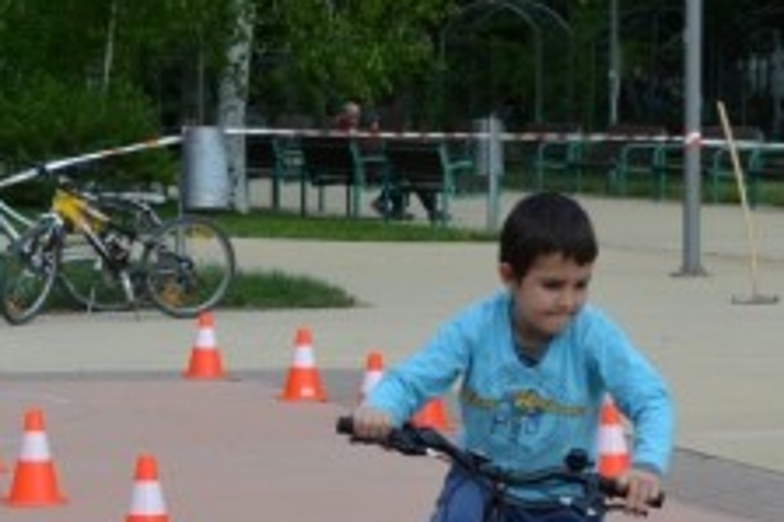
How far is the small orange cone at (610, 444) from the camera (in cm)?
1328.9
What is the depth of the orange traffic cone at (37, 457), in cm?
1308.6
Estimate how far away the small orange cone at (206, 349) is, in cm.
1850.0
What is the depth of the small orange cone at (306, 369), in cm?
1731.2
